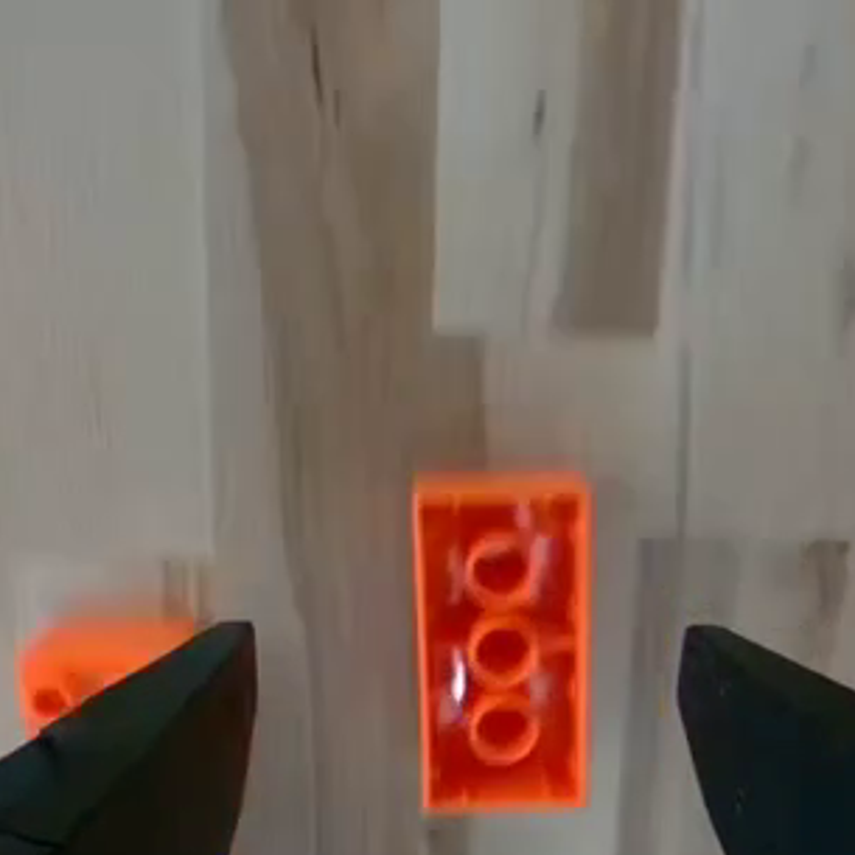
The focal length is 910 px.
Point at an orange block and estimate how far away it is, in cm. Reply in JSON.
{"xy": [503, 559], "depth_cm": 16.5}
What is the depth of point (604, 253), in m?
0.173
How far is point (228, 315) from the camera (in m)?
0.177
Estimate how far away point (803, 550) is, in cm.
18.6
